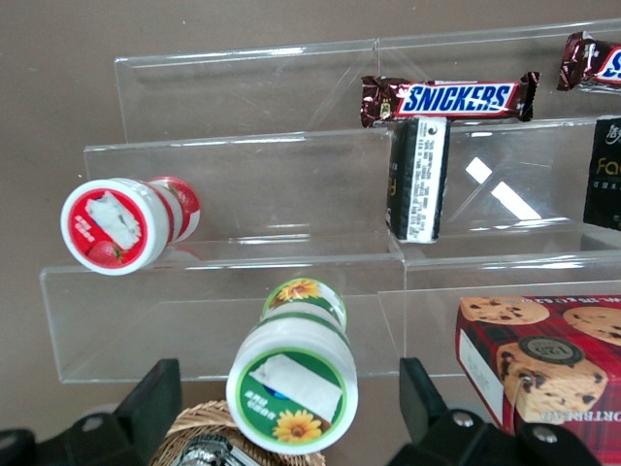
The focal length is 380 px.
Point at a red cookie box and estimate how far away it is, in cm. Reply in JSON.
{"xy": [543, 364], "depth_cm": 15.4}
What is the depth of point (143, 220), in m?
0.204
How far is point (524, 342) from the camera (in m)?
0.172
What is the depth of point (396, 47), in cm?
34.1
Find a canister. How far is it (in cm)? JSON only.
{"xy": [293, 380], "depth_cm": 14.8}
